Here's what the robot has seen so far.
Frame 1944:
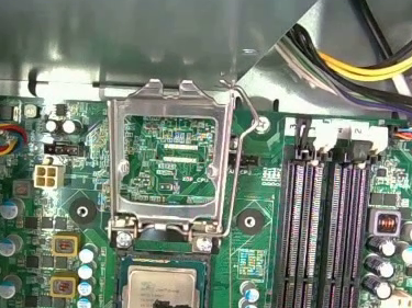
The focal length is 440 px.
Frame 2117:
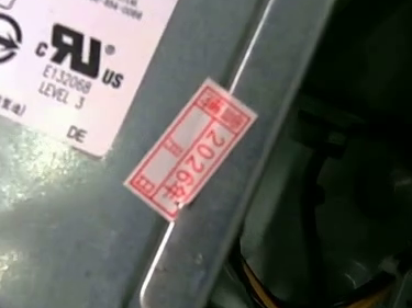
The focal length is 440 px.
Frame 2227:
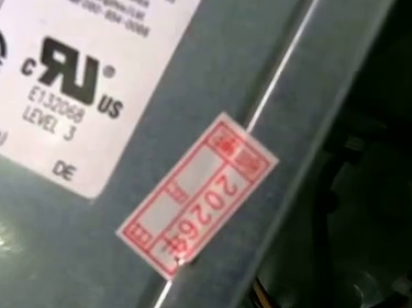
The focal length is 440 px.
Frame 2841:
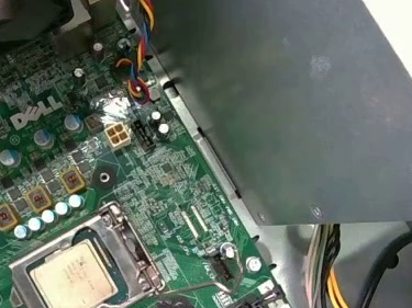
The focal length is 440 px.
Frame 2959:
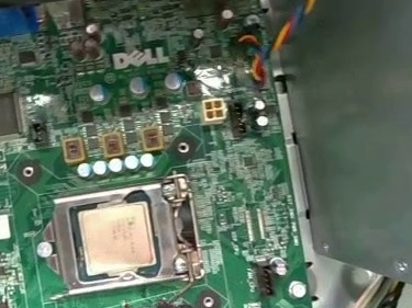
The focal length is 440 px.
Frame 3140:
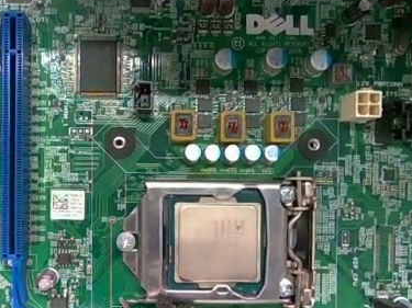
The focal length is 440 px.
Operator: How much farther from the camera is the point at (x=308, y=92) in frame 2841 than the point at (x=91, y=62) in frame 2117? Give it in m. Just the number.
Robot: 0.083
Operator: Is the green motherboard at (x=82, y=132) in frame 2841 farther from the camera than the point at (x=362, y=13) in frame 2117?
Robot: yes
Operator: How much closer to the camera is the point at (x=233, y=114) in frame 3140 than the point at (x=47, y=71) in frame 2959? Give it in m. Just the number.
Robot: 0.042
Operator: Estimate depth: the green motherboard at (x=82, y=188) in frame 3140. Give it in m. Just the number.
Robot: 0.162
